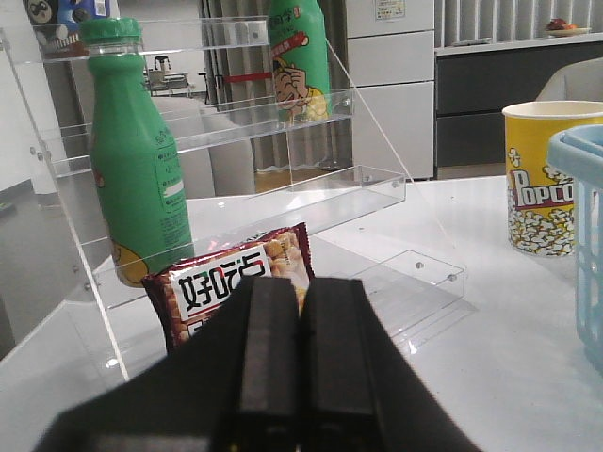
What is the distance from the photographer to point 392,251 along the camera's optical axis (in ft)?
2.062

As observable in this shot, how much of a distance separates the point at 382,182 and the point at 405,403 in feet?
1.513

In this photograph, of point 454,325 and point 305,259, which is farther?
point 454,325

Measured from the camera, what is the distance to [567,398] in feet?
1.163

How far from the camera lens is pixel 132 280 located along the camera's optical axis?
0.367 metres

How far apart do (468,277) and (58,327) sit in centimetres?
47.0

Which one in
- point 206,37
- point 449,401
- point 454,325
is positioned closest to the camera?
point 449,401

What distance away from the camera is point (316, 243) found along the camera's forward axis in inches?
26.82

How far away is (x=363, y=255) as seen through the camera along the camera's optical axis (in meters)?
0.625

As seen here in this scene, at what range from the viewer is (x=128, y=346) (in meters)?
0.475

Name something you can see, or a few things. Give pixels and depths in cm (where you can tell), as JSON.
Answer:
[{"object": "red snack bag", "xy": [233, 282]}, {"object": "popcorn cup", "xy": [546, 180], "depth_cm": 53.5}, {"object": "clear acrylic shelf", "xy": [311, 198]}, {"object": "basket", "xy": [586, 188]}, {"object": "green bottle", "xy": [137, 160], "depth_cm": 34.5}]

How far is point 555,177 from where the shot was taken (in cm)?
53.0

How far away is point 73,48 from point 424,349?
0.429 m

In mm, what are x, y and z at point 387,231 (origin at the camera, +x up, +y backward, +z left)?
(-39, -697, -129)

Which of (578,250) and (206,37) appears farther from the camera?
(206,37)

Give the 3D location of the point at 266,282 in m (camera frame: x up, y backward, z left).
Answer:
(-0.018, -0.110, 0.009)

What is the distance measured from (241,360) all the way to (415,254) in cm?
55.4

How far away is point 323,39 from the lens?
0.513 m
